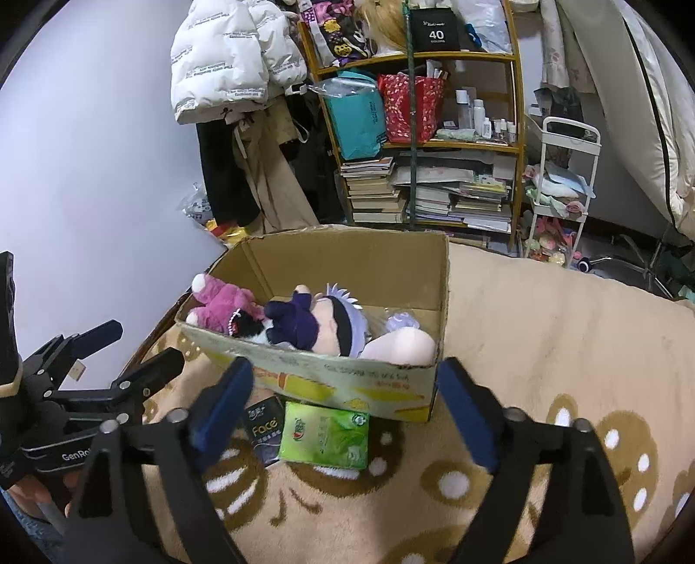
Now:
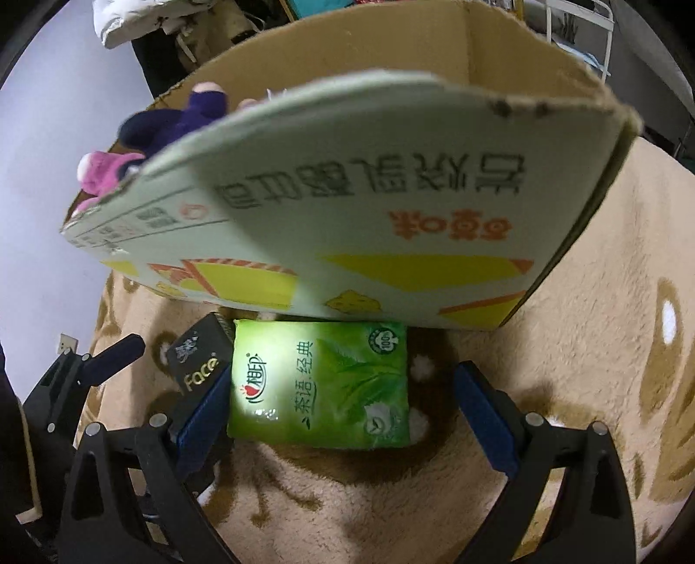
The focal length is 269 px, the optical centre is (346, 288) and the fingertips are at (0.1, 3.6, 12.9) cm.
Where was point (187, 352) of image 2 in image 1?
[256, 415]
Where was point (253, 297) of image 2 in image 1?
[303, 393]
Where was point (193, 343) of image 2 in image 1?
[261, 410]
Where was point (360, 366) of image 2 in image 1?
[348, 430]
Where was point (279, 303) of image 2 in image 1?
[317, 398]
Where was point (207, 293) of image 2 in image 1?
[278, 387]
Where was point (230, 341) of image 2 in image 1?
[283, 412]
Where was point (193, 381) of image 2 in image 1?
[258, 430]
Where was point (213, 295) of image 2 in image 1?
[281, 388]
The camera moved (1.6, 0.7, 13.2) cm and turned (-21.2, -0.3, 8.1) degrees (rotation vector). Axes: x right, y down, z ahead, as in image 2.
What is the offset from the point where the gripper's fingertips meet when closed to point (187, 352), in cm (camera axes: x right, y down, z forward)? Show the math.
Same point in image 1: (256, 415)
Lens distortion: too large to triangulate
Depth ≈ 12.9 cm
Right of the camera ≈ -8.9 cm
Down from the camera ≈ 3.7 cm
Offset = (right, down, depth) - fingertips = (-8.9, 3.7, 12.9) - (0.1, 3.6, 12.9) = (-9.0, 0.1, 0.0) cm
If I closed now, would that point be between the fingertips? no
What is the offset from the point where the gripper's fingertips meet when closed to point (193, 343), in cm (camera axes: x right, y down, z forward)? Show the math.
Same point in image 1: (261, 410)
Lens distortion: too large to triangulate
Depth ≈ 13.1 cm
Right of the camera ≈ -8.6 cm
Down from the camera ≈ 3.1 cm
Offset = (right, down, depth) - fingertips = (-8.6, 3.1, 13.1) - (0.1, 3.6, 12.9) = (-8.7, -0.5, 0.2) cm
If I closed now, would that point be between the fingertips? no
